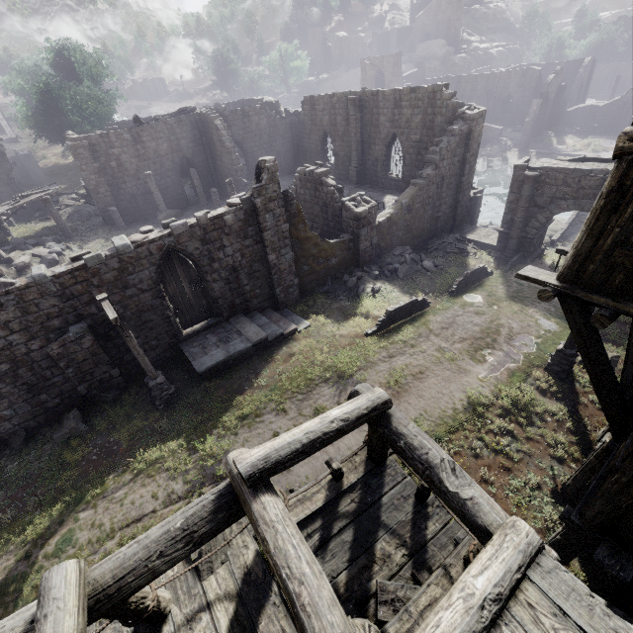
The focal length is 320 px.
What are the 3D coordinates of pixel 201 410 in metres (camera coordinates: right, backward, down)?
(-4.24, -11.65, 3.48)

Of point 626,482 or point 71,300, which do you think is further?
point 71,300

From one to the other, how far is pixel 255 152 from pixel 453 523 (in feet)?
112

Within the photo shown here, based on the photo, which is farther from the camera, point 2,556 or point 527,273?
point 2,556

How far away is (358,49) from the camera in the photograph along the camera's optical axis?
261 feet

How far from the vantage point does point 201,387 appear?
12.6m

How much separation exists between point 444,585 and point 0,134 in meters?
75.7

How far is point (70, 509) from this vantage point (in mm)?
9125

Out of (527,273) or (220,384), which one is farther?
(220,384)

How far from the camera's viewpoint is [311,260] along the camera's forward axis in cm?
1642

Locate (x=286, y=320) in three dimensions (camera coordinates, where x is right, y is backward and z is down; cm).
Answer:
(-142, -1495, 21)

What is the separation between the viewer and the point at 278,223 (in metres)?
14.0

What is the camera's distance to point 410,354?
42.0ft

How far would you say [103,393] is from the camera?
12398mm

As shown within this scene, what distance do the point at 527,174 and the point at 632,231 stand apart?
1478 centimetres

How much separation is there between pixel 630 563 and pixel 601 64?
9055cm

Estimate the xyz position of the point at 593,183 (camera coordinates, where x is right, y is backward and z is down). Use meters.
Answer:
(13.64, -15.56, -6.54)

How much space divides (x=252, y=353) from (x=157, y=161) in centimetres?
2287

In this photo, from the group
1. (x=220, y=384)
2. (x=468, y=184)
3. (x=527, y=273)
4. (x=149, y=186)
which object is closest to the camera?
(x=527, y=273)

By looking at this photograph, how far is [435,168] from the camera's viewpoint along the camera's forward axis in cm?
1952

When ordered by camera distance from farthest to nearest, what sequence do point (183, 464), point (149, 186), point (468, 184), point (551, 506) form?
1. point (149, 186)
2. point (468, 184)
3. point (183, 464)
4. point (551, 506)

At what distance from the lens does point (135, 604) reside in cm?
432

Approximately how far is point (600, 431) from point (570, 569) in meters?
4.30
